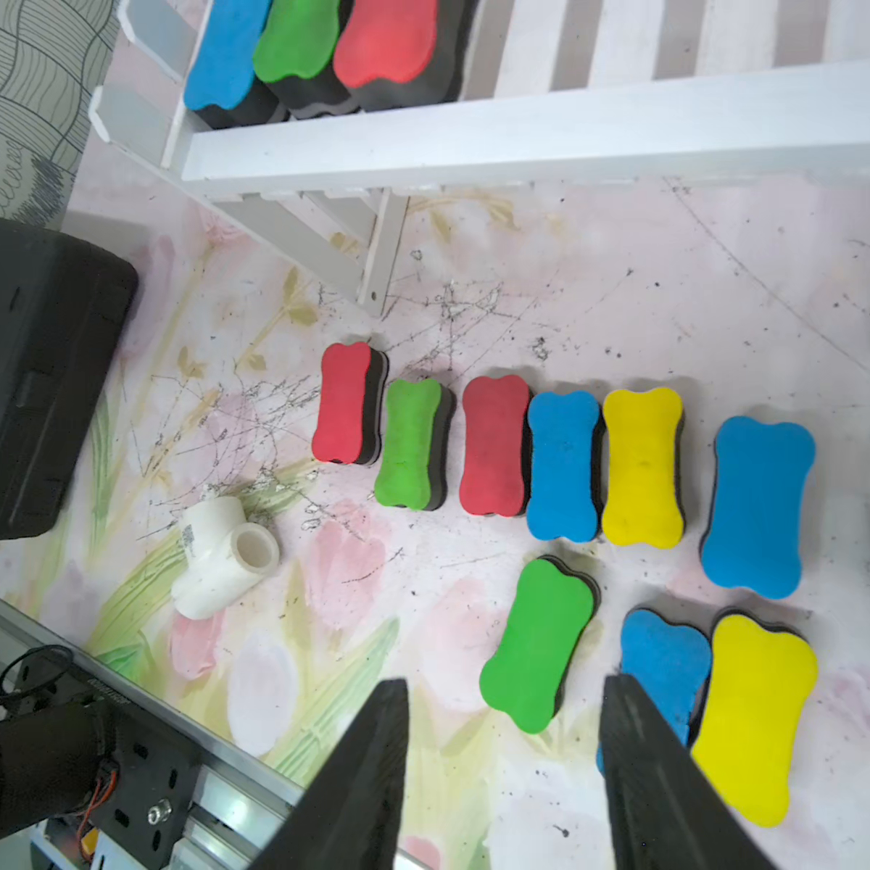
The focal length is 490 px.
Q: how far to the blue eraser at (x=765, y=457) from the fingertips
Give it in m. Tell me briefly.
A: That's about 0.169 m.
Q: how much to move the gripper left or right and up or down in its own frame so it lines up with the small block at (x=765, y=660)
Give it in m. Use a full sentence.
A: It's 0.109 m right and 0.083 m down in the gripper's frame.
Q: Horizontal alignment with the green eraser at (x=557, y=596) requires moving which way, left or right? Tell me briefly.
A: right
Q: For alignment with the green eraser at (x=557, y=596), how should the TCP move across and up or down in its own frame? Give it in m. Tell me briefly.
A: Move 0.026 m right and 0.086 m down.
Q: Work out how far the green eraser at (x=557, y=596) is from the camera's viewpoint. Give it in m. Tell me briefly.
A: Maybe 0.235 m.
